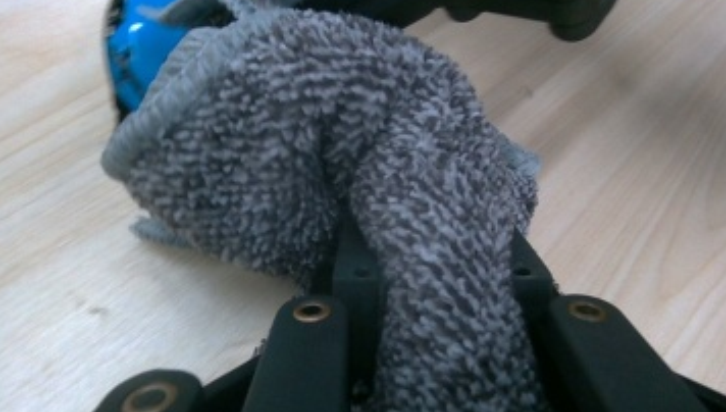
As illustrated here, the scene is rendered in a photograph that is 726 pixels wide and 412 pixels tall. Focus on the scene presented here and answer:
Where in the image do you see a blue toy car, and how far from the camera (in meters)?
(141, 41), 0.104 meters

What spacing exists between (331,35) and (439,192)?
0.032m

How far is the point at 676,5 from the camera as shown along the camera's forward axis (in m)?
0.207

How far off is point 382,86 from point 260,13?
0.023 meters

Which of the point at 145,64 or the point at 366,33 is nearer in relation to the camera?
the point at 366,33

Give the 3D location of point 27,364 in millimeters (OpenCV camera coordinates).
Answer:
(-73, 34, 97)

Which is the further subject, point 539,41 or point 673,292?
point 539,41

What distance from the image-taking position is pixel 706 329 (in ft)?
0.462

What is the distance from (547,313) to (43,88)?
0.443ft

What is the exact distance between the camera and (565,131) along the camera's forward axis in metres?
0.159

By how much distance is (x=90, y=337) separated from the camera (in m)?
0.102

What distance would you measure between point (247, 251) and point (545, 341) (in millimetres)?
54

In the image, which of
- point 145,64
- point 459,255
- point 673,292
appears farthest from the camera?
point 673,292

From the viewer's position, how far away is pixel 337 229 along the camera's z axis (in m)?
0.089

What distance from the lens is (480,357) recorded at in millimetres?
63

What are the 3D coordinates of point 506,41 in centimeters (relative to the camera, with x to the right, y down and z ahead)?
(5.6, -6.3, 17.0)

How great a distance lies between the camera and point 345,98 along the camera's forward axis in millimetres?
76

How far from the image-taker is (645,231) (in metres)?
0.150
